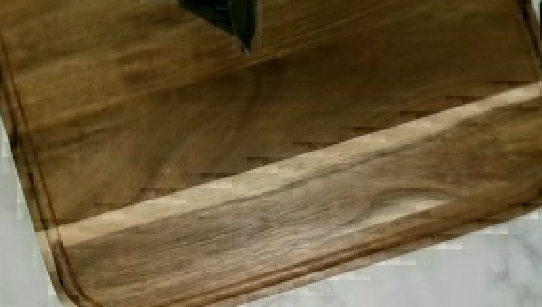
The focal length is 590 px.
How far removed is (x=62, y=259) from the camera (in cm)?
41.4

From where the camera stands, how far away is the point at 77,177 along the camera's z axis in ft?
1.378

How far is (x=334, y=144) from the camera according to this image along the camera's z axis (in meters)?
0.426

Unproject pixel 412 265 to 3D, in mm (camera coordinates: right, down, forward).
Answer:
(105, 83, 433)

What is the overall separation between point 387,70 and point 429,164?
0.246 ft

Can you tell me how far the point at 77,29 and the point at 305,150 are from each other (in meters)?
0.186

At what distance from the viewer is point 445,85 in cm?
43.2

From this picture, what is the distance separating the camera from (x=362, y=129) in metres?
0.428

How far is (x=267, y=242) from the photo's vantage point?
0.418m

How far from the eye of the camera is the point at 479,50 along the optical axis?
17.15 inches

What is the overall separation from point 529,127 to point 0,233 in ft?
1.285

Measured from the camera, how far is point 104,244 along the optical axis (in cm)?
41.6

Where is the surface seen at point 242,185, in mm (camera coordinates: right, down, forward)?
(-21, 23, 422)

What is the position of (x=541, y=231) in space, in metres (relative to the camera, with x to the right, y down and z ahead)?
(0.202, 0.058, 0.440)

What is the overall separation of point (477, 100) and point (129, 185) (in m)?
0.259

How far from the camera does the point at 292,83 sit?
16.95 inches

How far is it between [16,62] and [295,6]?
0.205m

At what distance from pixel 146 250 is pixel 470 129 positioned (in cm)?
24.8
